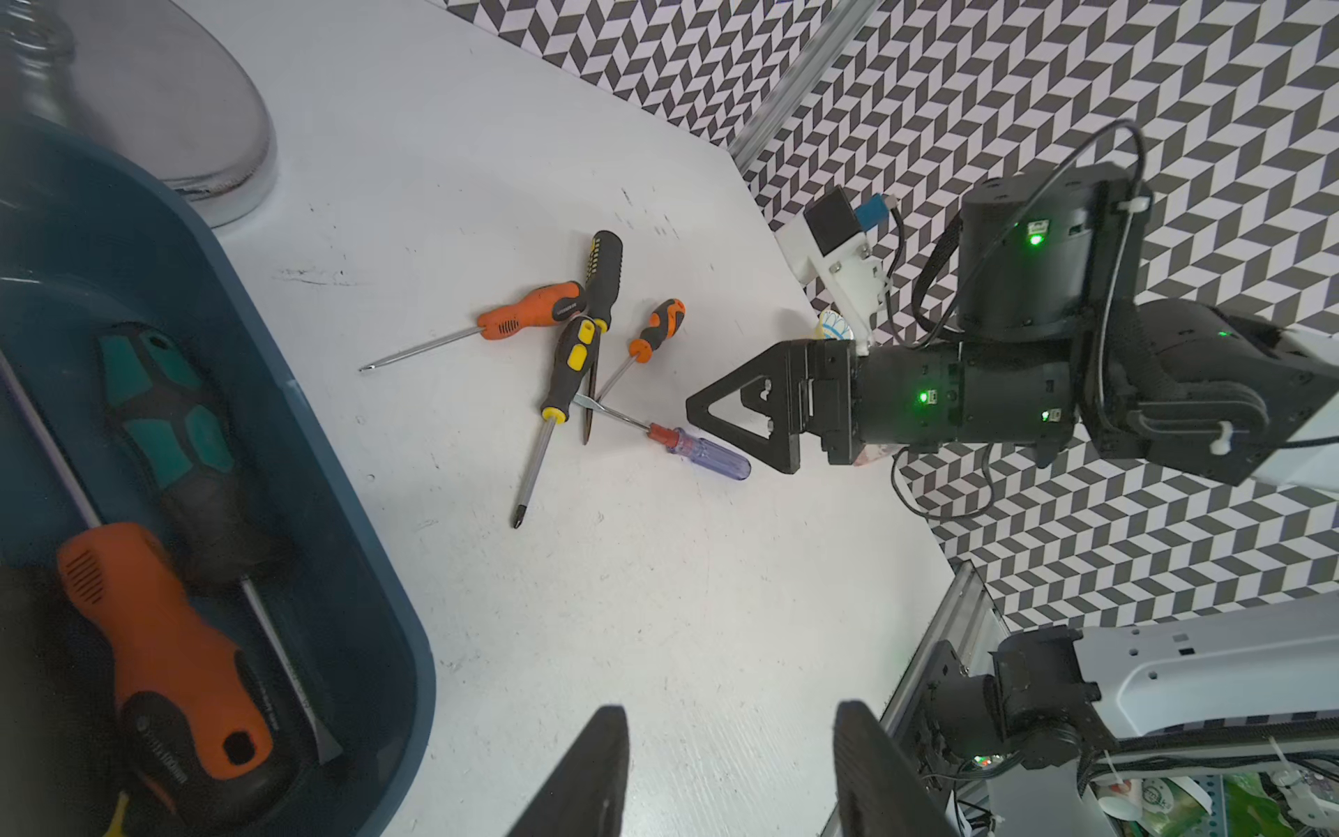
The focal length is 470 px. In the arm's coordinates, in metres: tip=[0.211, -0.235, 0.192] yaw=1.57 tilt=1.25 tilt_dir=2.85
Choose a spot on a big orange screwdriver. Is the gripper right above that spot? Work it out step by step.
Big orange screwdriver: pixel (206, 751)
Going straight down, the gripper lands at: (437, 782)
Gap right in the picture ≈ -0.077 m
Gap up in the picture ≈ 0.002 m
Picture right, in the arm's axes = (cos(yaw), sin(yaw)) = (cos(1.57), sin(1.57)) = (0.001, 1.000)
Picture up, in the arm's axes = (-sin(yaw), cos(yaw)) = (-1.000, 0.001)
Move = gap right * picture right + gap up * picture up = -0.077 * (0.001, 1.000) + 0.002 * (-1.000, 0.001) = (-0.002, -0.077) m
Target = tip + move = (0.211, -0.235) + (-0.002, -0.077) = (0.209, -0.312) m
Length of the move = sqrt((-0.002)^2 + (-0.077)^2) = 0.077 m
Lined up (within 0.02 m)? 0.077 >= 0.02, so no
